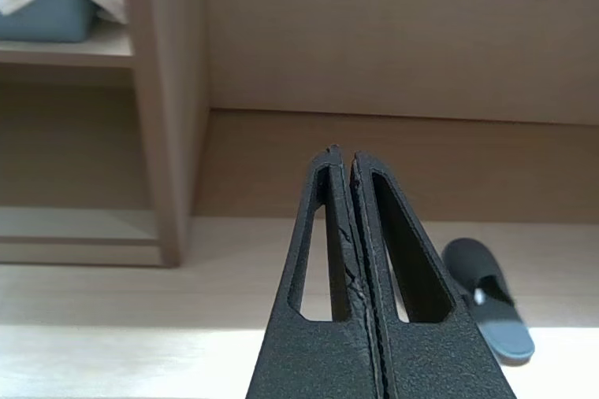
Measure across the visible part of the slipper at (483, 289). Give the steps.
True span: about 25.7 cm
Edges: (458, 239), (522, 363)
Apparent span = sqrt((522 - 458)^2 + (363 - 239)^2) = 140 px
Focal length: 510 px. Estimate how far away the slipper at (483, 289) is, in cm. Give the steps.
Distance = focal length * true span / apparent span = 510 * 25.7 / 140 = 93.6 cm
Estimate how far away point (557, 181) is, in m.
1.226
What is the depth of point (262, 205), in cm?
109.3
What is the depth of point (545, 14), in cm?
121.2
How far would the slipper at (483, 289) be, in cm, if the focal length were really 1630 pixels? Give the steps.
Distance = focal length * true span / apparent span = 1630 * 25.7 / 140 = 299.2 cm
